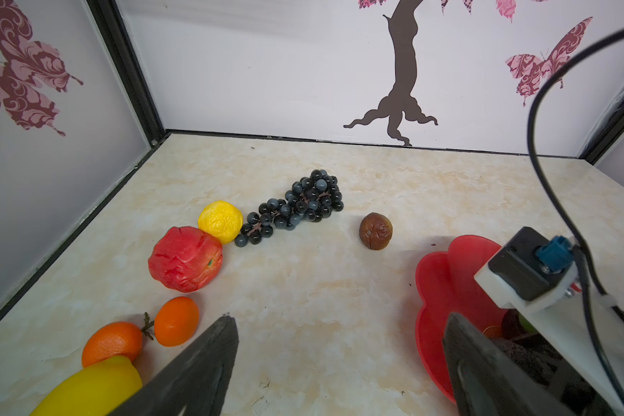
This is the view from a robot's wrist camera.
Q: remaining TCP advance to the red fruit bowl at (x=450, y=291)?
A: 16.4 cm more.
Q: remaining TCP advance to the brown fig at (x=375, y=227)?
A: 22.6 cm more.
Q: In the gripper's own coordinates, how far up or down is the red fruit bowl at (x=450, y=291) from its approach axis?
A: It's 16.0 cm down in the gripper's frame.
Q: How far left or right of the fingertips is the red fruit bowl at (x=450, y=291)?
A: Maybe 15.1 cm right.
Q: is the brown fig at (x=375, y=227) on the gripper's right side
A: Yes
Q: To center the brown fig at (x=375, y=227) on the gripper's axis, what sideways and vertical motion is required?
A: The gripper should go 5.6 cm right and 10.6 cm down.
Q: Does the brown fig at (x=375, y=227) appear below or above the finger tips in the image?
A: The brown fig at (x=375, y=227) appears above the finger tips in the image.
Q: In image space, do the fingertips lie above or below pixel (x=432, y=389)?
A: In the picture, the fingertips are above pixel (x=432, y=389).
